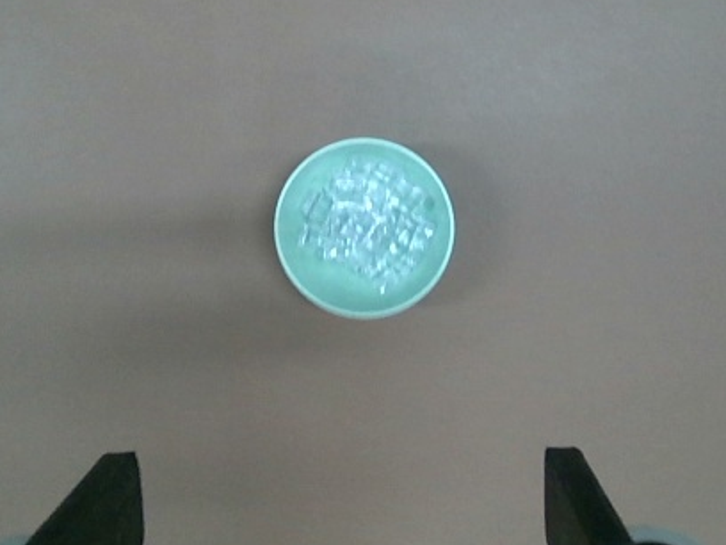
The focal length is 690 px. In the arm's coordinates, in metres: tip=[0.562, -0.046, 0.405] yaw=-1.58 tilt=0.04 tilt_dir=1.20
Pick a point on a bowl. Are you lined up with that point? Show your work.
Bowl: pixel (365, 228)
Where the gripper would land: (387, 237)
Error right in the image ≈ -0.017 m
Error up in the image ≈ 0.007 m
Image right, in the arm's axes = (cos(yaw), sin(yaw)) = (cos(-1.58), sin(-1.58)) = (-0.009, -1.000)
Image up, in the arm's axes = (-sin(yaw), cos(yaw)) = (1.000, -0.009)
Move = error right × image right + error up × image up = -0.017 × (-0.009, -1.000) + 0.007 × (1.000, -0.009) = (0.007, 0.017) m
Target = tip + move = (0.562, -0.046) + (0.007, 0.017) = (0.569, -0.029) m
Distance to move = √(0.007² + 0.017²) = 0.018 m
Lined up (within 0.02 m)? 0.018 < 0.02, so yes
